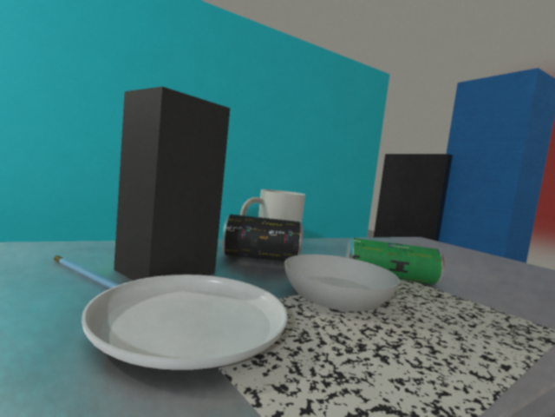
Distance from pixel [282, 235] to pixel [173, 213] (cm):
18.4
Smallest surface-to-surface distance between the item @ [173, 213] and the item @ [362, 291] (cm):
9.0
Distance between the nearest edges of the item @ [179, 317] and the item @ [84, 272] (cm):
1.0
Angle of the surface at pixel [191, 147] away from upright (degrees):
0
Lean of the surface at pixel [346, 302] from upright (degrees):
34
